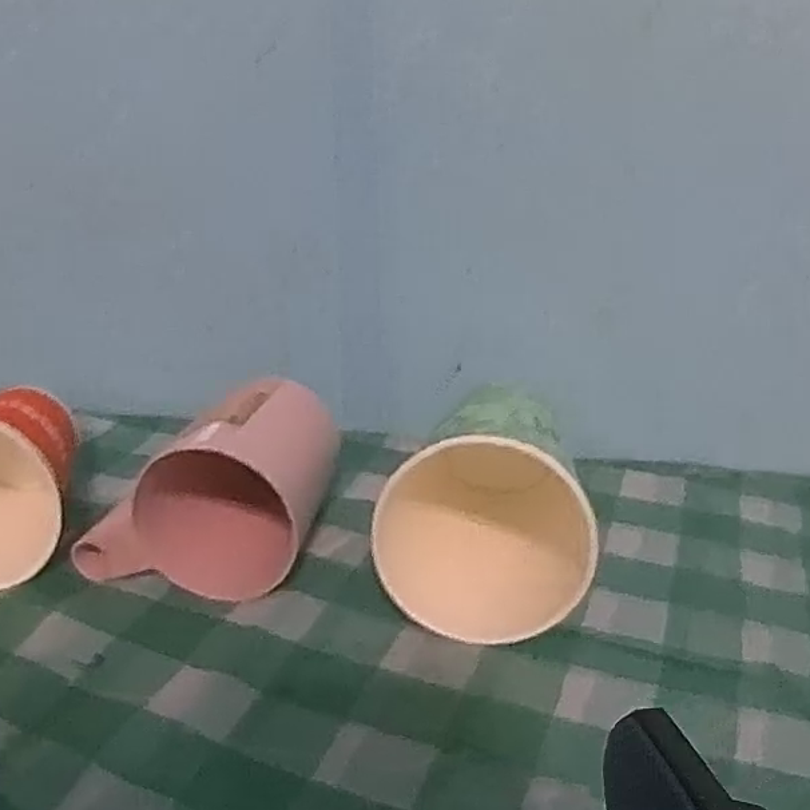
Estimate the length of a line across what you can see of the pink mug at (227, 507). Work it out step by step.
Physical size: about 10.8 cm
Edges: (166, 576), (322, 402)
Apparent size = sqrt((322 - 166)^2 + (576 - 402)^2) = 234 px
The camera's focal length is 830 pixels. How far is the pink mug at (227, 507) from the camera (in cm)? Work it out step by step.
Depth = focal length * physical size / apparent size = 830 * 10.8 / 234 = 38.3 cm
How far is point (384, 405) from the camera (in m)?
0.48
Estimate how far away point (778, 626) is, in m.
0.31
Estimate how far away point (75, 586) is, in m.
0.37
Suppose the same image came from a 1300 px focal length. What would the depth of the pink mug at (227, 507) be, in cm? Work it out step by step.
Depth = focal length * physical size / apparent size = 1300 * 10.8 / 234 = 60.0 cm
